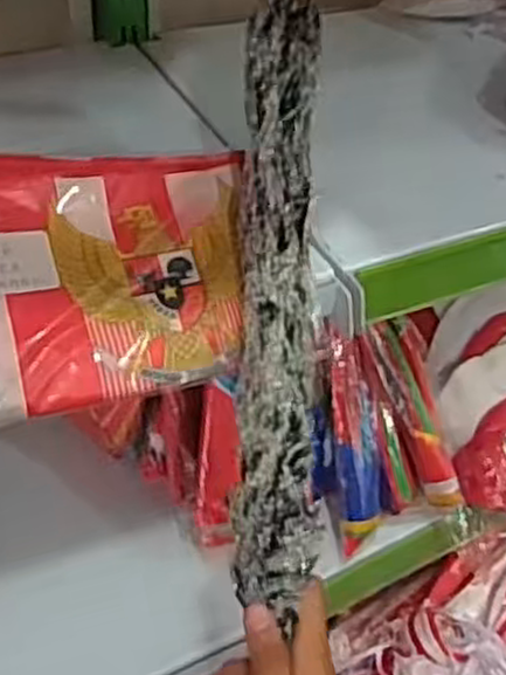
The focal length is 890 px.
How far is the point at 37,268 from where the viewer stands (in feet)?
1.535

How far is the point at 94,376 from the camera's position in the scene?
0.469 m

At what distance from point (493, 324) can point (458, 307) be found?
40 mm

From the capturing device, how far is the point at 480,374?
806 mm

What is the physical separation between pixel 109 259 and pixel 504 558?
1.990 ft

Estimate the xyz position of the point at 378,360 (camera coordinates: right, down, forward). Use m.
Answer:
(0.109, 0.019, 0.764)

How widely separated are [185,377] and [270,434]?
2.34 inches

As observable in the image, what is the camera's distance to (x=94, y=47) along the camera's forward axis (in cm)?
74.2

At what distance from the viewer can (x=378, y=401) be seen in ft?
2.526

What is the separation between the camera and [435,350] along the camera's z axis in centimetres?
82.8

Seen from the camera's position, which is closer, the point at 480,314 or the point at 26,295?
the point at 26,295

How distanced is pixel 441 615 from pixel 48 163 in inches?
21.35

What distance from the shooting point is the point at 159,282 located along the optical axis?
49.8 cm

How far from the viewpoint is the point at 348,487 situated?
29.65 inches

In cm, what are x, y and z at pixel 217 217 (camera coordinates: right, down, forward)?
(-2.0, -7.1, 52.3)

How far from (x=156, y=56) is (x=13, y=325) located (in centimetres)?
34.8

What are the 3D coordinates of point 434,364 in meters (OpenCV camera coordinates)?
(0.170, 0.024, 0.825)

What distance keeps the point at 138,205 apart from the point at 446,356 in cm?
41.1

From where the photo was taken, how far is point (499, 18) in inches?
31.99
